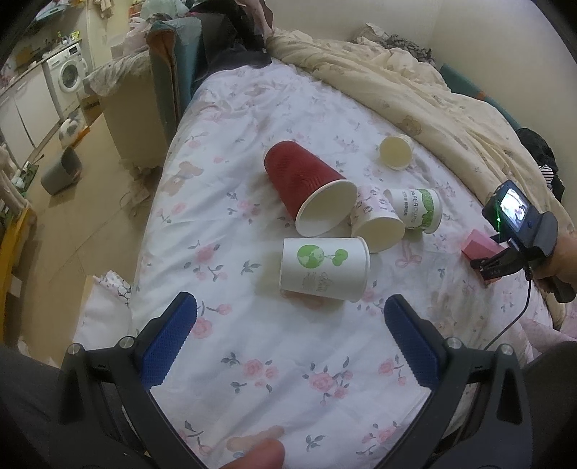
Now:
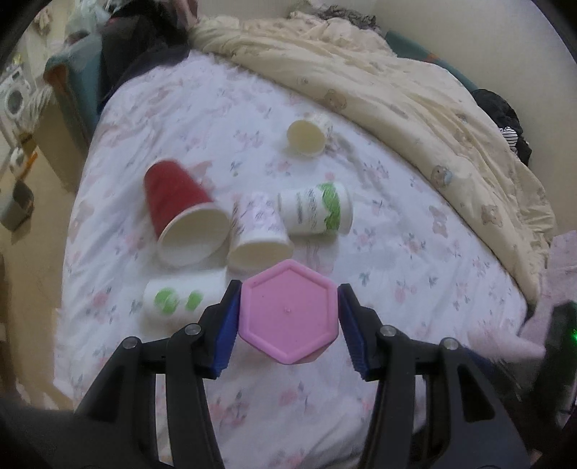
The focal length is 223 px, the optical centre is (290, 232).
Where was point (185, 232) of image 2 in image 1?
[324, 201]
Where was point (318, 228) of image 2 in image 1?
[416, 223]
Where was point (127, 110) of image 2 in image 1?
[225, 95]
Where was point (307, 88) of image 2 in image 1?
[387, 111]
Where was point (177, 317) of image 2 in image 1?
[320, 271]
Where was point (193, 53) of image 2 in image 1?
[274, 61]
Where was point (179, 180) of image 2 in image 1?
[315, 159]
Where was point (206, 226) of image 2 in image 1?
[338, 202]
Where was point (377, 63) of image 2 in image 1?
[438, 96]
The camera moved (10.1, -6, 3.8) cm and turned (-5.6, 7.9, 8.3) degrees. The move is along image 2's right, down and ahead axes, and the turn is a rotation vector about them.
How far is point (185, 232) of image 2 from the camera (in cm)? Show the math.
Same point in image 1: (324, 201)
Lens distortion: too large to triangulate
Depth by eye: about 20.4 cm
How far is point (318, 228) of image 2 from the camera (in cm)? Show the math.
Same point in image 1: (416, 223)
Lens distortion: too large to triangulate
Depth by eye: about 26.4 cm
